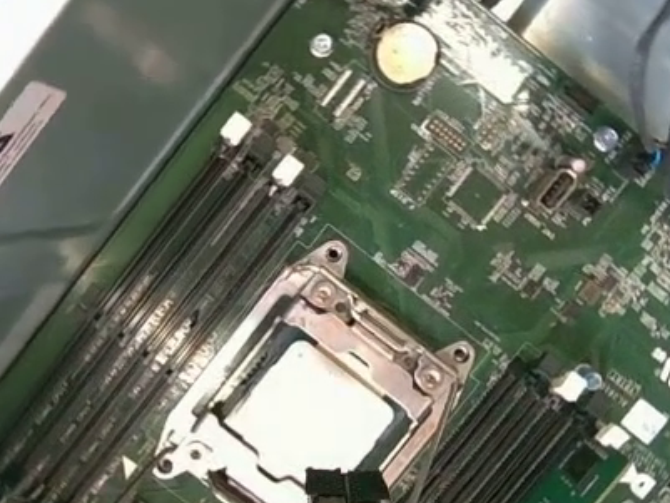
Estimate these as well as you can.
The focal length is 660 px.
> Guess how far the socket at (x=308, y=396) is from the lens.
22.3 cm
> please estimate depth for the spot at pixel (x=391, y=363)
22.5 cm
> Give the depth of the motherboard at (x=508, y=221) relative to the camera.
23.0 cm
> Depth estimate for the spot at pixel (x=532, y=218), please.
23.1 cm
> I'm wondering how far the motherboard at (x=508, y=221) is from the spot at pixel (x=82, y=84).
15.3 cm
